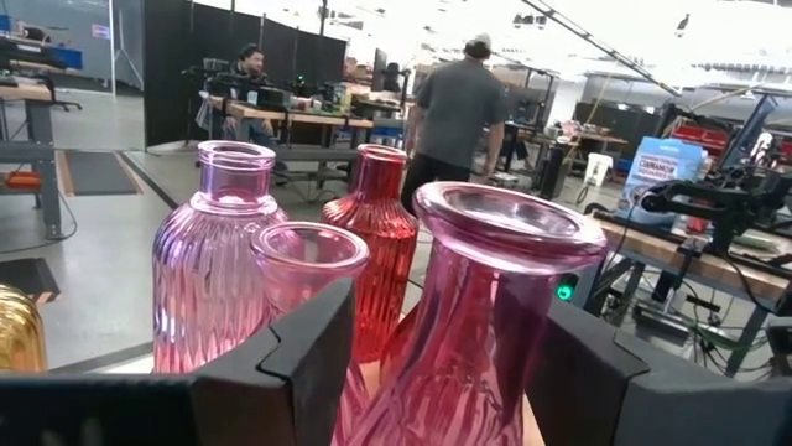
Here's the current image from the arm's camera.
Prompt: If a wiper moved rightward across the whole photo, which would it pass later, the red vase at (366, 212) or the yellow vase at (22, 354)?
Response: the red vase

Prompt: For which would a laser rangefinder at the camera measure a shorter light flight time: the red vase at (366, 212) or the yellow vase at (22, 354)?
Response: the yellow vase

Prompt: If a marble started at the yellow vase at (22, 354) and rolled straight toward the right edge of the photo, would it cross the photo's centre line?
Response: yes

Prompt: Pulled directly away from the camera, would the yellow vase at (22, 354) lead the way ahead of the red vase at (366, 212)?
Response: no

